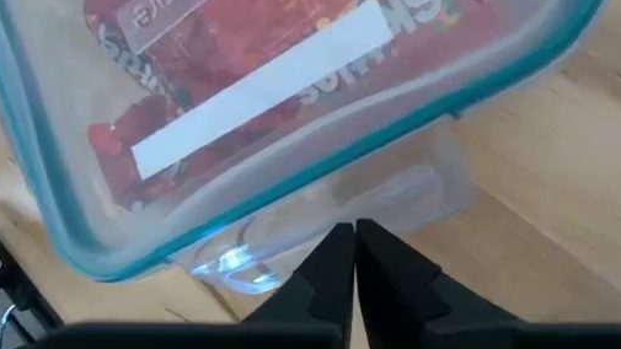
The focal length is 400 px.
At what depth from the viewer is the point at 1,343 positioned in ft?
0.91

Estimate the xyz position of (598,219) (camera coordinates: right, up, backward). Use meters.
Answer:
(0.099, -0.016, -0.134)

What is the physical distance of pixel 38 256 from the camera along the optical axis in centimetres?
26.4

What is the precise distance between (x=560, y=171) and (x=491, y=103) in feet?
0.11

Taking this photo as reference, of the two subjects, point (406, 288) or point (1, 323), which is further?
point (1, 323)

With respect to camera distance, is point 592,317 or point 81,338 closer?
point 81,338

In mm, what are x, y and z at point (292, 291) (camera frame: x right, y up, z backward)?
(-3, -19, -66)

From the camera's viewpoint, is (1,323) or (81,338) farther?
(1,323)

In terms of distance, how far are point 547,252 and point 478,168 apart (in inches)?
1.50

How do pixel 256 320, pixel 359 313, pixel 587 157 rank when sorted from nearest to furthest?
pixel 256 320 → pixel 359 313 → pixel 587 157

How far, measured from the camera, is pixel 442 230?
0.509ft

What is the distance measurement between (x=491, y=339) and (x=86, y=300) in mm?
265

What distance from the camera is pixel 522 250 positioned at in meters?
0.14

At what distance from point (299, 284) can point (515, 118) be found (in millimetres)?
114

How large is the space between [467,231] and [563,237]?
3.2 centimetres

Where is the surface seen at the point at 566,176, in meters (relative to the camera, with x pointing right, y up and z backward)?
(0.090, -0.001, -0.137)

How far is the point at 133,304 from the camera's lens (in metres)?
0.23

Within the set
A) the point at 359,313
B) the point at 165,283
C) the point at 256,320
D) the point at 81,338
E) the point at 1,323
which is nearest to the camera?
the point at 81,338

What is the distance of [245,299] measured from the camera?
19.3 centimetres

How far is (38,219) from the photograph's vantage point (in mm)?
261

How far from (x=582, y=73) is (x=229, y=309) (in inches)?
7.03

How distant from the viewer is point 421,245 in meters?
0.16

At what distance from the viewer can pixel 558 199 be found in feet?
0.45
